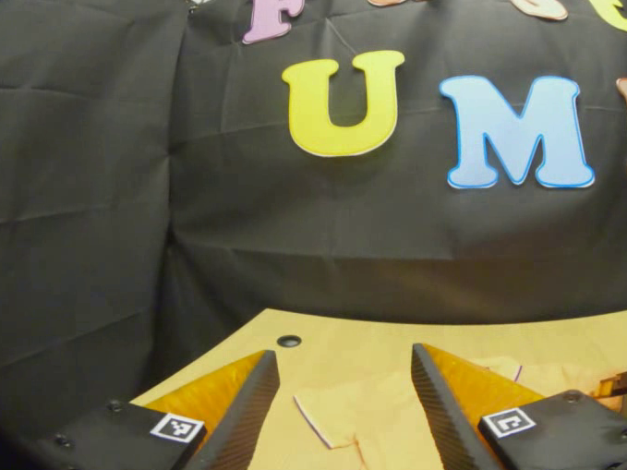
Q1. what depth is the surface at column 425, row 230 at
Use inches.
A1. Looks like 25.4 in.

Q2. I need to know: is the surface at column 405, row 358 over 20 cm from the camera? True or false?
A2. True.

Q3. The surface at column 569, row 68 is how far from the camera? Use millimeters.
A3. About 402 mm.

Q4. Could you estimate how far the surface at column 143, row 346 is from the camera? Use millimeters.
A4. I'd say 844 mm.

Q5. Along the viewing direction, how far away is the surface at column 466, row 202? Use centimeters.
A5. Approximately 60.0 cm.

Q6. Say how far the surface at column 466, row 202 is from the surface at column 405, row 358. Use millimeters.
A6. approx 414 mm

